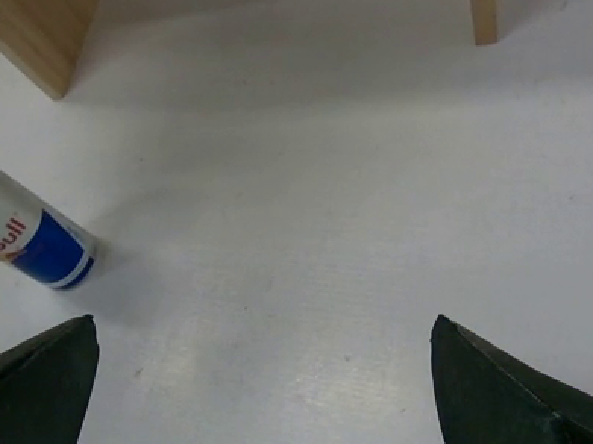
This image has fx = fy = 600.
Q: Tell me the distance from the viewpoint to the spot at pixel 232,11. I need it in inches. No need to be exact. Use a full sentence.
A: The estimated depth of the spot at pixel 232,11 from the camera is 21 inches.
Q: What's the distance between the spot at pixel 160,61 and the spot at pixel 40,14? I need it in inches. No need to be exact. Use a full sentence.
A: The straight-line distance between the spot at pixel 160,61 and the spot at pixel 40,14 is 5 inches.
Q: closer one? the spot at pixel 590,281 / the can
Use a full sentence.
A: In this photo, of the spot at pixel 590,281 and the can, the one closer to the camera is the spot at pixel 590,281.
